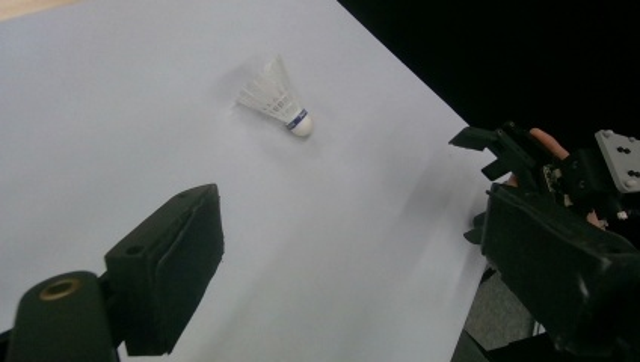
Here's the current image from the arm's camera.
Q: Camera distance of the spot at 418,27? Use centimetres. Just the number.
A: 59.5
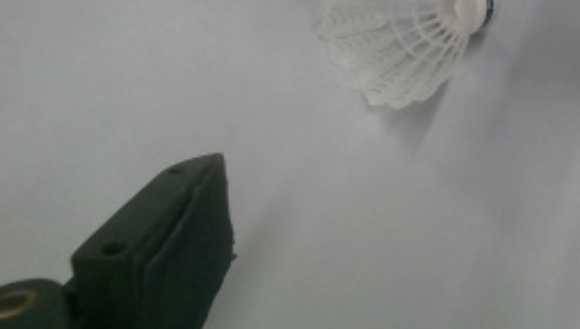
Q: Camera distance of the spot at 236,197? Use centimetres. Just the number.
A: 16.6
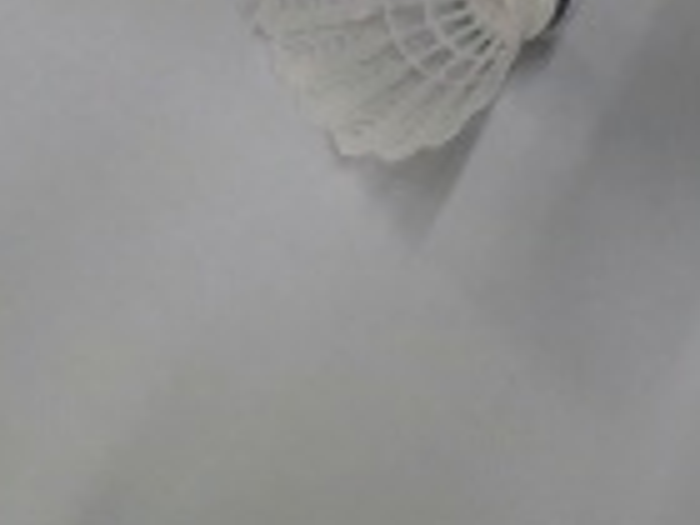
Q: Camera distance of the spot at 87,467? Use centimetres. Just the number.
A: 18.9
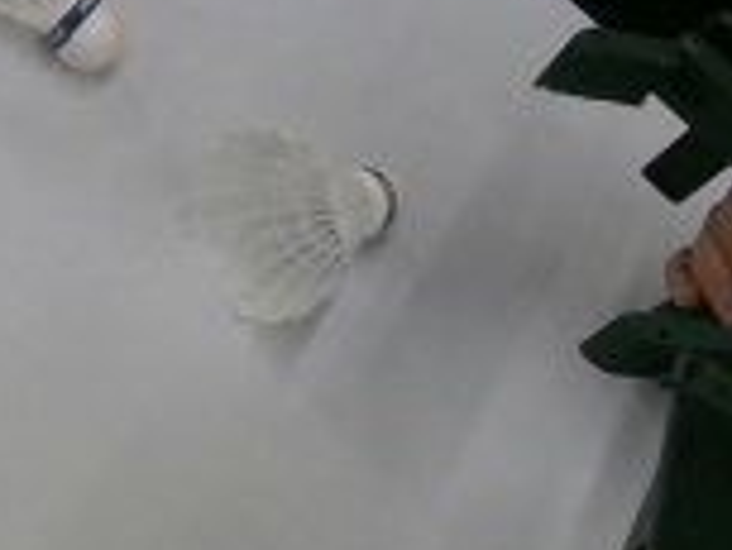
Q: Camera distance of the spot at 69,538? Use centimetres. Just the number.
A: 28.8
